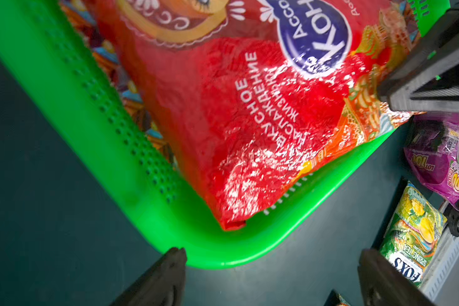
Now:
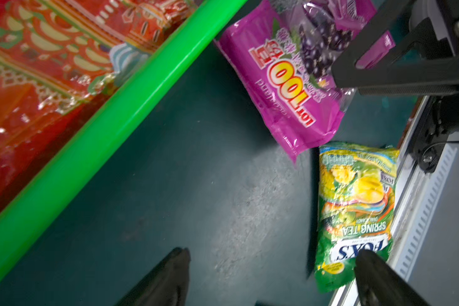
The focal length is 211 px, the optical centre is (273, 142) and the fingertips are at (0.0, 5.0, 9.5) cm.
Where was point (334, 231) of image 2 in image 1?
[398, 242]
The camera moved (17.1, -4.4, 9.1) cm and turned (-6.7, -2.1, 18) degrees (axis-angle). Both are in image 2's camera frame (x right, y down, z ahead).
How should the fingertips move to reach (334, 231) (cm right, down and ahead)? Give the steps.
Same point in image 1: (398, 242)
Lens distortion: small
With the camera's turn undone = (398, 242) rotated by (6.7, 2.1, -18) degrees = (425, 172)
Disparity in x = 425 - 334 = 91 px
Pixels from centre = 425 - 273 = 152 px
Depth = (focal length * move right - pixels from centre * move ahead) / disparity = (211 * 17.1 - 152 * 9.1) / 91 = (3608.1 - 1383.2) / 91 = 2224.9 / 91 = 24.4 cm
Right of the camera ~ 7.0 cm
Down from the camera ~ 9.6 cm
From the fingertips = (right, down, depth) - fingertips = (7.0, 9.6, 24.4) - (0.0, 5.0, 9.5) = (7.0, 4.6, 14.9) cm
If I closed now, would that point be between the fingertips? no
